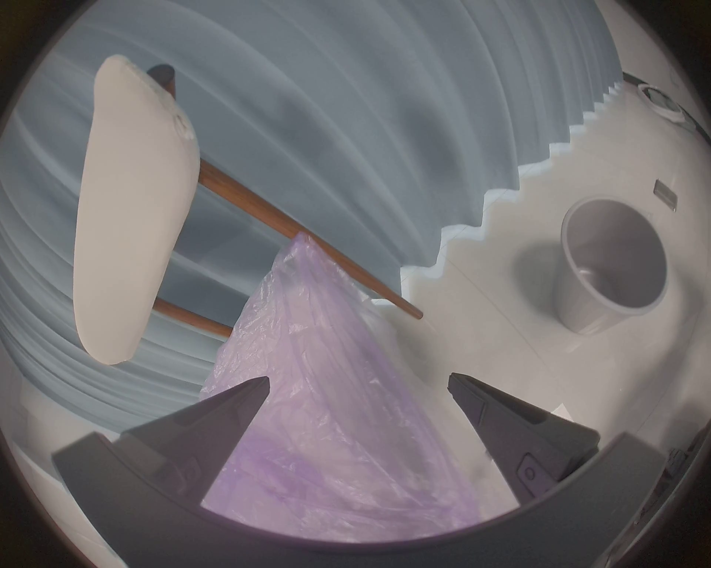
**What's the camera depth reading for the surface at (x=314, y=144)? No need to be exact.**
About 11 inches.

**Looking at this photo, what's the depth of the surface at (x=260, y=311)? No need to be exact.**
About 7 inches.

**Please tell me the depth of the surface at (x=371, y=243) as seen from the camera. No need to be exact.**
About 20 inches.

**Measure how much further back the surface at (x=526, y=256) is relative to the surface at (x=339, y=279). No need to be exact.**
About 10 inches.

